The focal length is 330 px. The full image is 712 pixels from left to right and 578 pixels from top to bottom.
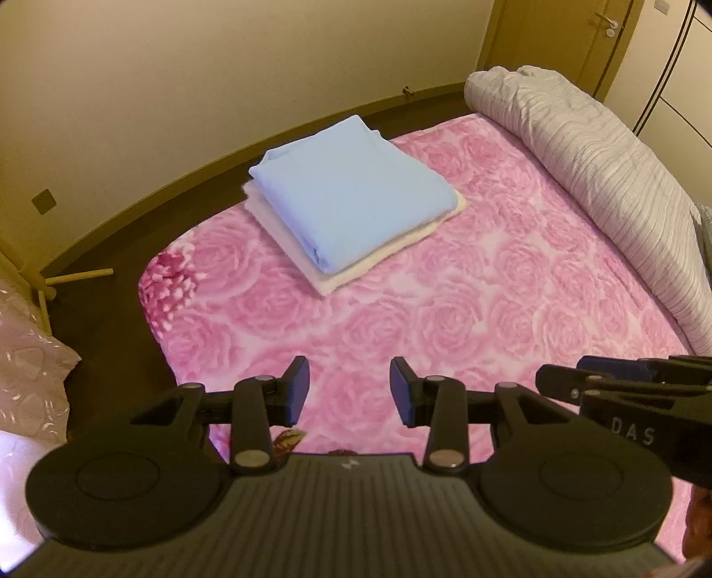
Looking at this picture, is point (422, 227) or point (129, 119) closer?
point (422, 227)

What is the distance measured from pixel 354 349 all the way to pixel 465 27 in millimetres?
1895

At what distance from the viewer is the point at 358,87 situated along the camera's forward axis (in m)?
1.389

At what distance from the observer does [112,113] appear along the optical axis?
0.760 meters

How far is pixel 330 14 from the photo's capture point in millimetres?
962

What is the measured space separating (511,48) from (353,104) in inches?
42.06

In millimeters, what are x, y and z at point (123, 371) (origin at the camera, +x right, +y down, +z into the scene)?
(-715, 268, 854)

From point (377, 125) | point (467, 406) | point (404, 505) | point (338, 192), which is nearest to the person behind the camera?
point (404, 505)

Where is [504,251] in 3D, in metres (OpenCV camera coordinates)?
(0.271, -0.060, 0.539)

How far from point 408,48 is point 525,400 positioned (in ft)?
5.749

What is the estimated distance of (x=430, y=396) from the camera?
99 millimetres

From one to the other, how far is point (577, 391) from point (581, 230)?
2.037 feet

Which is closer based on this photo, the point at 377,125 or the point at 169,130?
the point at 169,130

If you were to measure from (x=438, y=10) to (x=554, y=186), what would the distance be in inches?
48.50

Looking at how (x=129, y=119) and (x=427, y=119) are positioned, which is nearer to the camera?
(x=129, y=119)

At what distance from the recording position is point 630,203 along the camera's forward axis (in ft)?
1.686

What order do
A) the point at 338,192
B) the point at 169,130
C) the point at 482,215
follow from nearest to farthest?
the point at 338,192, the point at 482,215, the point at 169,130

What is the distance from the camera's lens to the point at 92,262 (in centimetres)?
101.7

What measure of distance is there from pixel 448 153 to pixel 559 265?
332 millimetres

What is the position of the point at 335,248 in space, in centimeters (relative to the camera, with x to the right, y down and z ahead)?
(-1.8, -4.7, 41.6)

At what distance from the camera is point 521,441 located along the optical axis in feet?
0.195

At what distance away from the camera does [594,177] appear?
562 mm

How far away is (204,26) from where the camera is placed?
2.426ft
